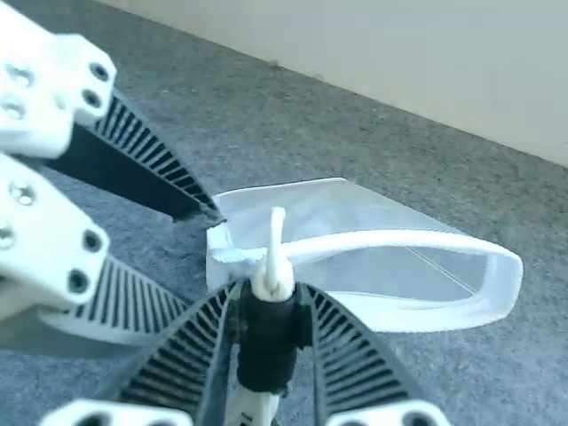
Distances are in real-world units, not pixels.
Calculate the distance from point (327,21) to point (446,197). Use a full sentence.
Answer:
As the crow flies, point (327,21) to point (446,197) is 25 centimetres.
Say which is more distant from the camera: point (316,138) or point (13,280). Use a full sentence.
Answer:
Seen from the camera, of point (316,138) and point (13,280) the further one is point (316,138).
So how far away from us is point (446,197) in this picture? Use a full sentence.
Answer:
The camera is separated from point (446,197) by 40 centimetres.
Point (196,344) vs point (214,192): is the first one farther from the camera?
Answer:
No.
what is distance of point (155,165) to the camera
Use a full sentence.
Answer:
Along the camera's viewing axis, point (155,165) is 14 centimetres out.
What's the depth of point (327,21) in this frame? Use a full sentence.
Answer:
The camera sees point (327,21) at a depth of 48 centimetres.
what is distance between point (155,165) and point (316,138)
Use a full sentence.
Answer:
As the crow flies, point (155,165) to point (316,138) is 32 centimetres.
